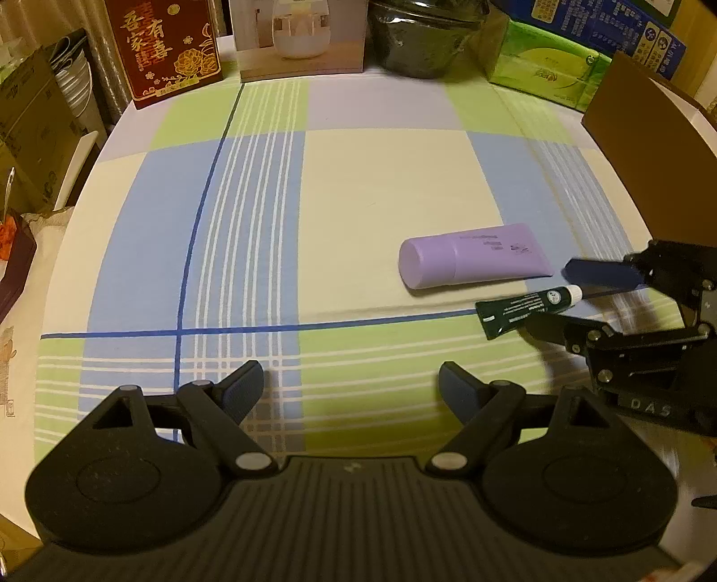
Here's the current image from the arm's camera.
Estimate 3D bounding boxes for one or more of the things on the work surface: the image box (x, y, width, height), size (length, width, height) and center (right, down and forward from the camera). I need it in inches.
- purple squeeze tube: [398, 223, 156, 67], [4.2, 1.5, 1.2], [3.0, -0.9, 7.6] in

